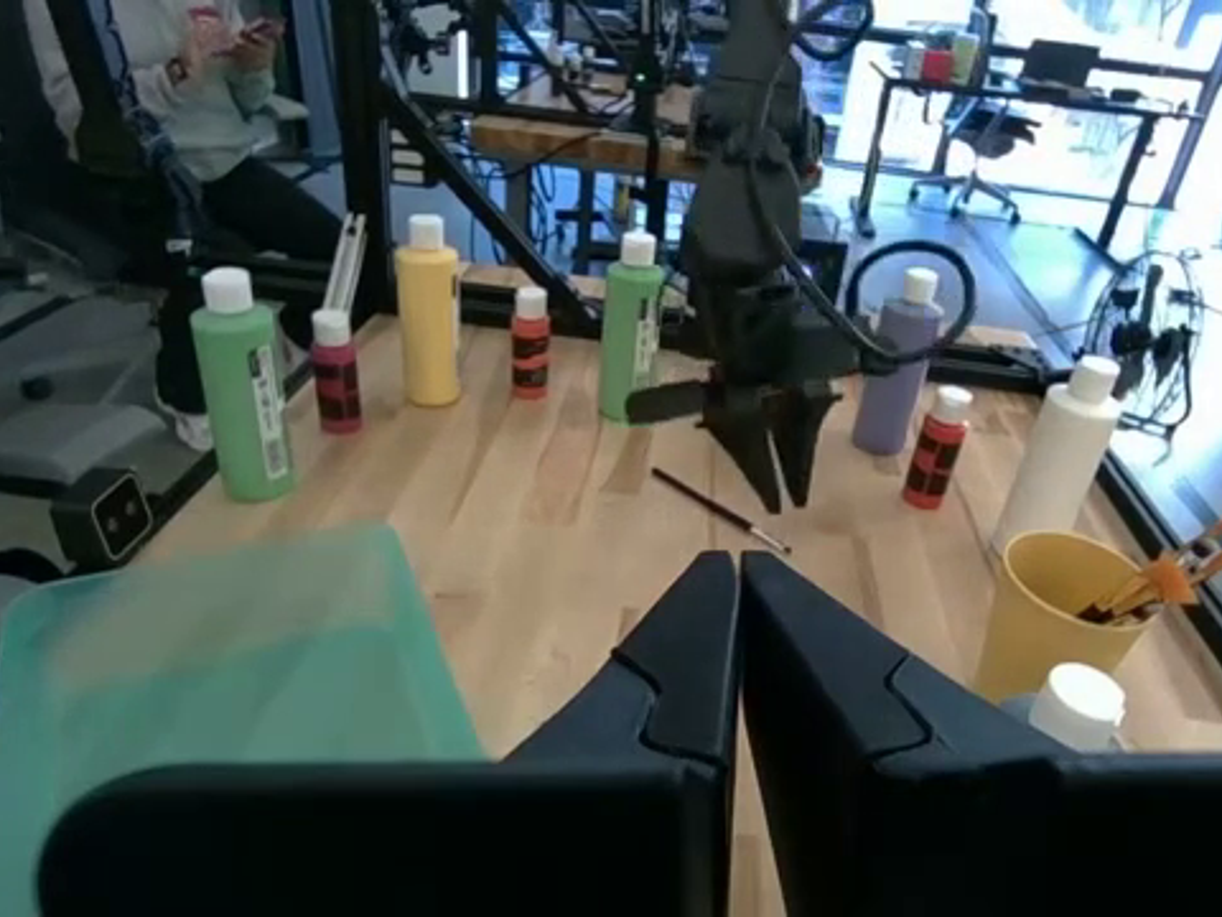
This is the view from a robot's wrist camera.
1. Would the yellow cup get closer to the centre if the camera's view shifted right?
Yes
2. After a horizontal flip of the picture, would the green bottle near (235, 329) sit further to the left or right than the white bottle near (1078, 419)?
Right
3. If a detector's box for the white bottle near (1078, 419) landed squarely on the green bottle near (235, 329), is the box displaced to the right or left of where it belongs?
Left
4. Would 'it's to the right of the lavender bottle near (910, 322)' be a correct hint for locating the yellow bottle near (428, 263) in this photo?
No
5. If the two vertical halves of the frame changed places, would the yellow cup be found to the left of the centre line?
Yes
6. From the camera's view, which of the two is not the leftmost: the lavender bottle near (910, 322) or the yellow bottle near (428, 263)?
The lavender bottle
